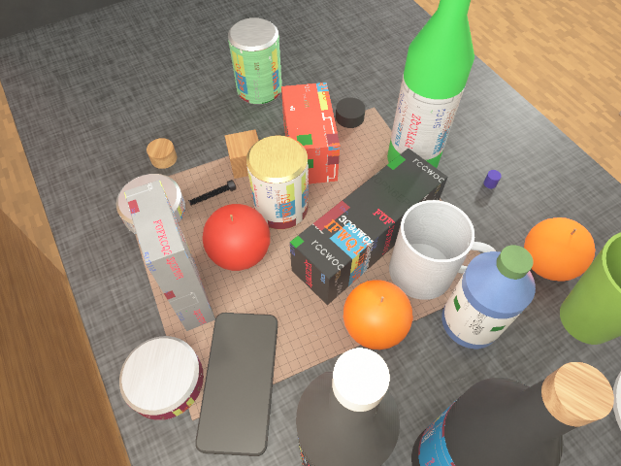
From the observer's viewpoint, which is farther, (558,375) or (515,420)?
(515,420)

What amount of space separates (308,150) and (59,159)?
38.2 centimetres

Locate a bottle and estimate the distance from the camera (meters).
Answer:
(348, 414), 0.279 meters

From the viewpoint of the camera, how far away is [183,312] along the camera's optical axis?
0.543 metres

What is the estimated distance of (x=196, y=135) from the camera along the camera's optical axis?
0.755 metres

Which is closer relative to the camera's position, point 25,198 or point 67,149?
point 67,149

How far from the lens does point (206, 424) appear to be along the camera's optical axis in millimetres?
522

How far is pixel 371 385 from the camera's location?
0.258m

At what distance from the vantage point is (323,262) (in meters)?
0.551

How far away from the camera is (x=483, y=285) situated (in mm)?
483

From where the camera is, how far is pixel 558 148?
740 millimetres

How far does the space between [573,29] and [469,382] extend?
6.834ft

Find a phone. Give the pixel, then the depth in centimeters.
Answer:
[238,385], 54.4 centimeters

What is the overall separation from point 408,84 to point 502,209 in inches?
8.97

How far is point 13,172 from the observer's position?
169.1cm

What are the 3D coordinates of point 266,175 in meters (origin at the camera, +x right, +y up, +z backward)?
(-0.051, 0.067, -0.570)

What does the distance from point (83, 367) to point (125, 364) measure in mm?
820

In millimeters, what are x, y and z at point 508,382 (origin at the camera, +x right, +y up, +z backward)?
(141, -107, -348)

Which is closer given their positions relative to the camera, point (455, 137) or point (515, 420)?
point (515, 420)
